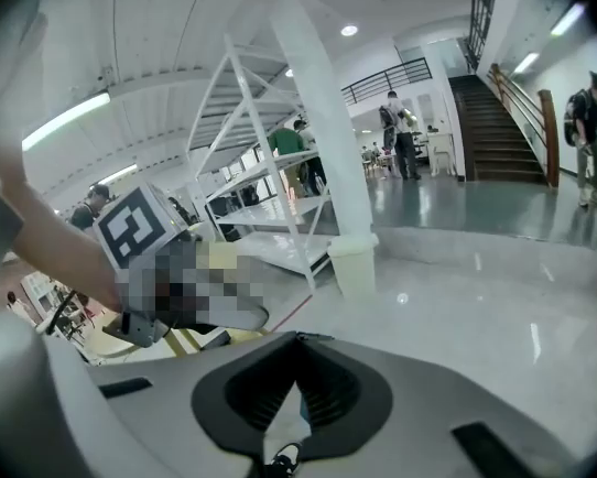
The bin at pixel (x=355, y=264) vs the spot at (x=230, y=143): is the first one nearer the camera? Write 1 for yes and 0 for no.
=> 1
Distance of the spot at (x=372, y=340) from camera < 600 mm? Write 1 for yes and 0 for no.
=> 0
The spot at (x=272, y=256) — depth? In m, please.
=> Depth: 1.800 m.
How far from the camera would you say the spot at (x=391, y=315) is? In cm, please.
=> That's 88.2 cm.
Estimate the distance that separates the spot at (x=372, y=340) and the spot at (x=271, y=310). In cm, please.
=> Just about 80.3 cm.
